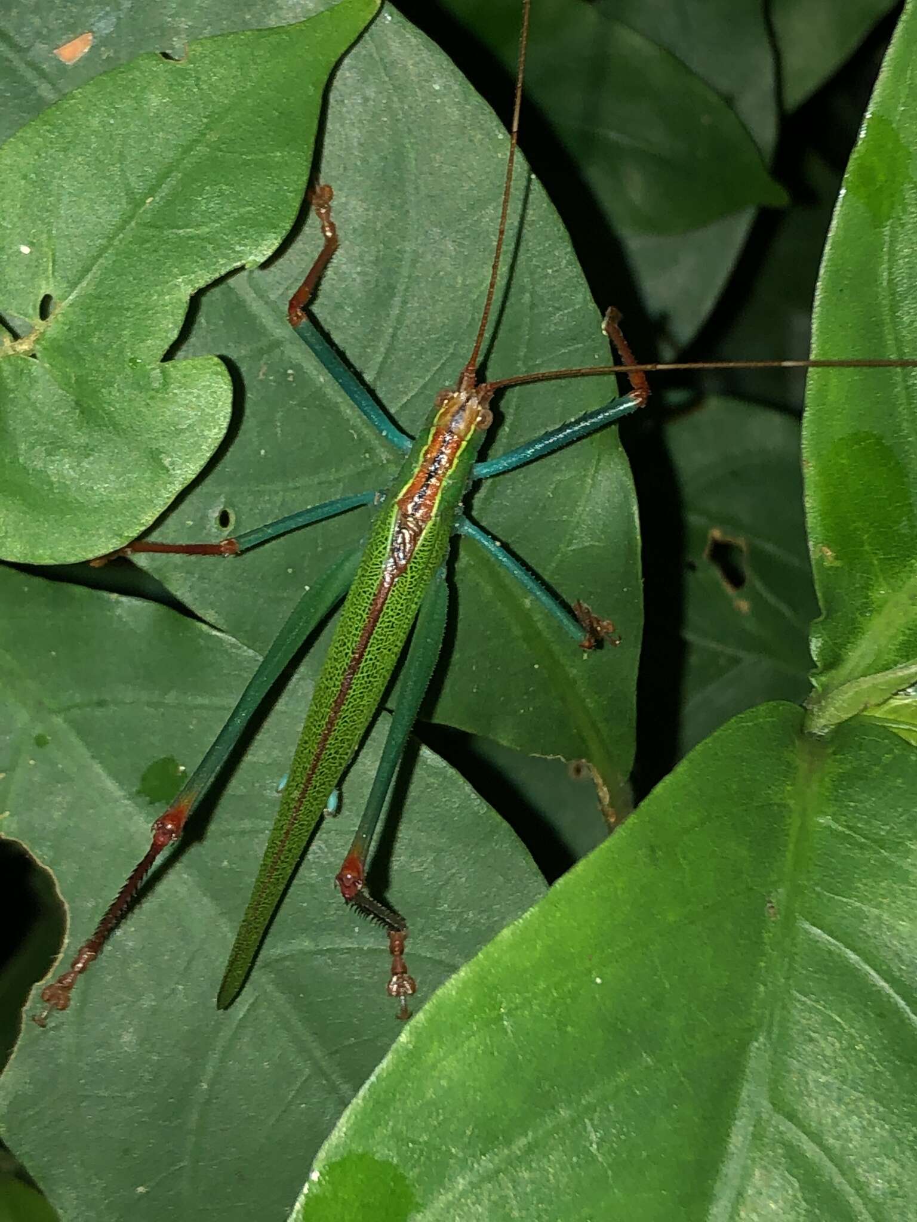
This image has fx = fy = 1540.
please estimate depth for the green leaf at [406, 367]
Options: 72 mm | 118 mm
118 mm
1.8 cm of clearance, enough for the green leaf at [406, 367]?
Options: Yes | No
No
